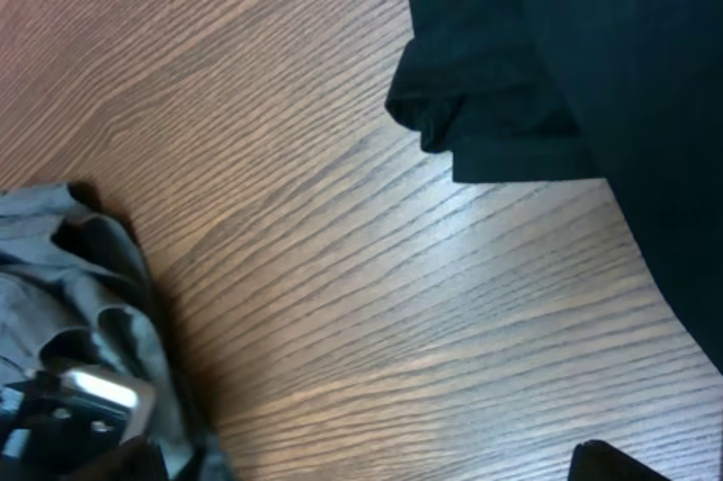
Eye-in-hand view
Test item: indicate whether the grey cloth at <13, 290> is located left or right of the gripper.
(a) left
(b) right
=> a
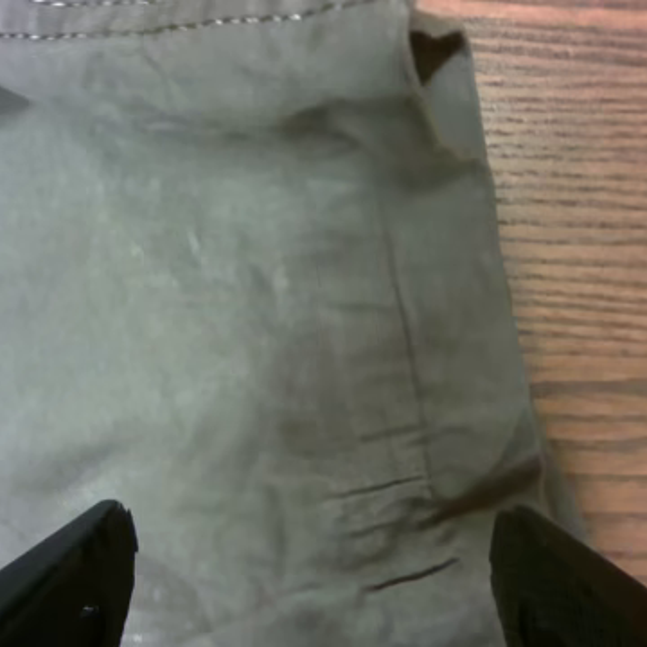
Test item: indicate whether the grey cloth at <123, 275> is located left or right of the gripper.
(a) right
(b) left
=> b
